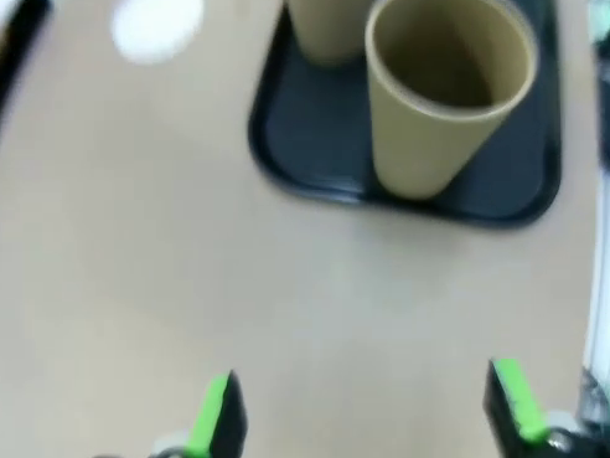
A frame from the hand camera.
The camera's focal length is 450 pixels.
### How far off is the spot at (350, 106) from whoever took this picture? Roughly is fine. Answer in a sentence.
In this image, the depth of the spot at (350, 106) is roughly 369 millimeters.

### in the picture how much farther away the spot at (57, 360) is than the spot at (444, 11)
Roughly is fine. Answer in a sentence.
The depth of the spot at (57, 360) exceeds that of the spot at (444, 11) by 115 millimeters.

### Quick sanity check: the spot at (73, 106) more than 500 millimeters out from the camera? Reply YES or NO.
NO

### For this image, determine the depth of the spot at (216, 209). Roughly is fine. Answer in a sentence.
From where the picture was taken, the spot at (216, 209) is about 363 millimeters away.

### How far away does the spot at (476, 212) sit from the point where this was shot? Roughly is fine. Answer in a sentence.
The spot at (476, 212) has a depth from the camera of 342 millimeters.

